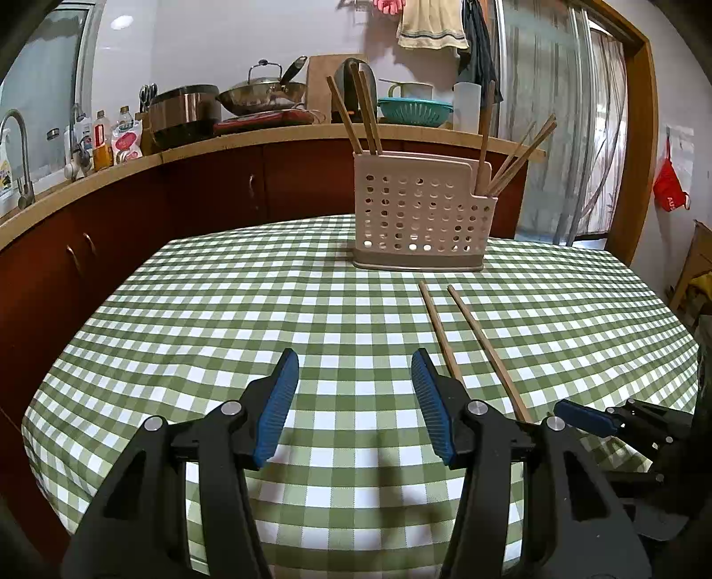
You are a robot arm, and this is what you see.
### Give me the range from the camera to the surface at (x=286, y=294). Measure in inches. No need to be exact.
about 12 in

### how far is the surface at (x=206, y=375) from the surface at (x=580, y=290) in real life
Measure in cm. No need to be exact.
about 49 cm

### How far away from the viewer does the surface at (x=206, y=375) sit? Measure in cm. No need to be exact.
about 20 cm

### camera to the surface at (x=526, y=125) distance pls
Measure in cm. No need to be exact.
about 115 cm

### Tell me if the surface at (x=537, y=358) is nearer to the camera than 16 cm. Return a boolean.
false

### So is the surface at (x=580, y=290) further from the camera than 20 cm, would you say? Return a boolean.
true

